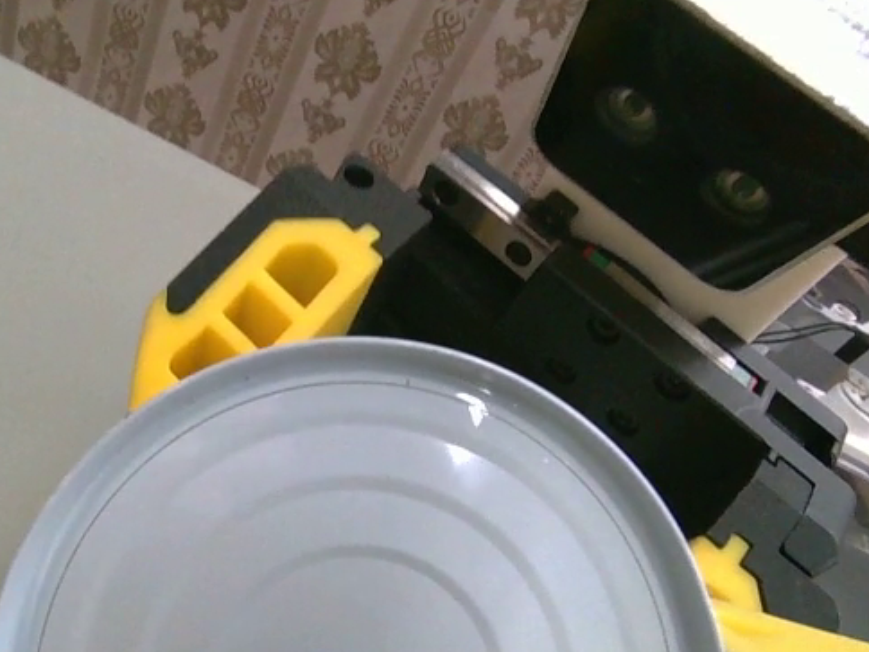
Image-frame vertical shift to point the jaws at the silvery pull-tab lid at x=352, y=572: up
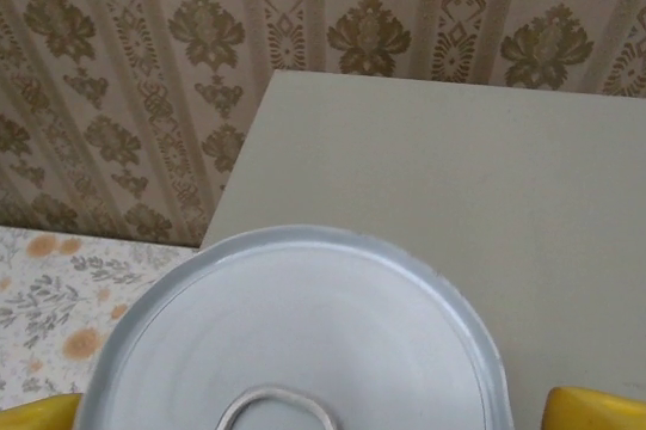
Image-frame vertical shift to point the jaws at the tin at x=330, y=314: up
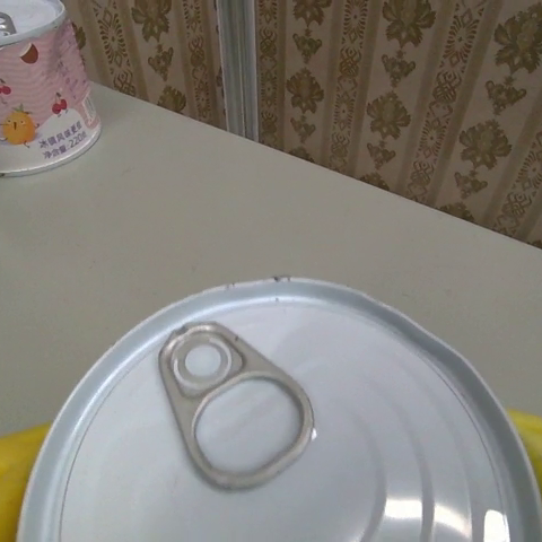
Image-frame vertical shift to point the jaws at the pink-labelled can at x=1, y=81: up
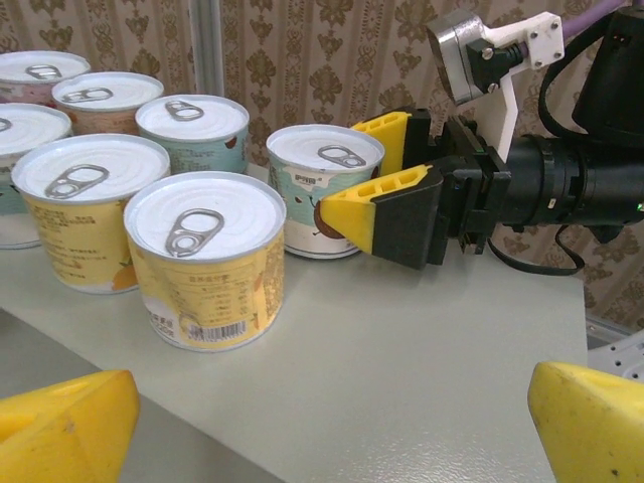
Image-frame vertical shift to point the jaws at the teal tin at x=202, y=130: up
